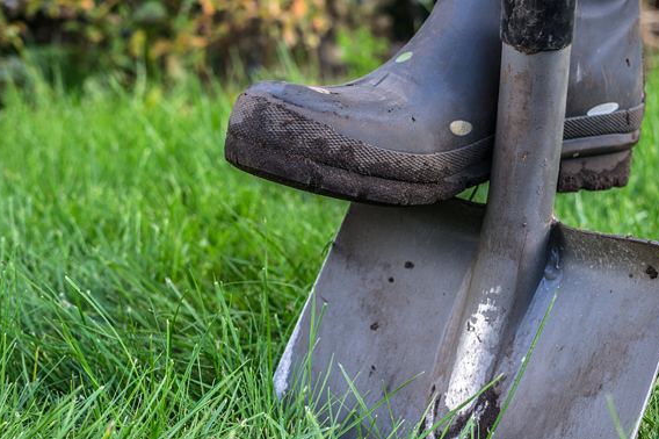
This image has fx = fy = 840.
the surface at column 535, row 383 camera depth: 56.6 centimetres
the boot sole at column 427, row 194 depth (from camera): 57.2 centimetres
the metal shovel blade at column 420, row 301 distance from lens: 61.3 centimetres
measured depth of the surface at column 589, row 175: 64.5 centimetres
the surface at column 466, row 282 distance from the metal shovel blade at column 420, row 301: 3.7 centimetres
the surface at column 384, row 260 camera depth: 63.5 centimetres
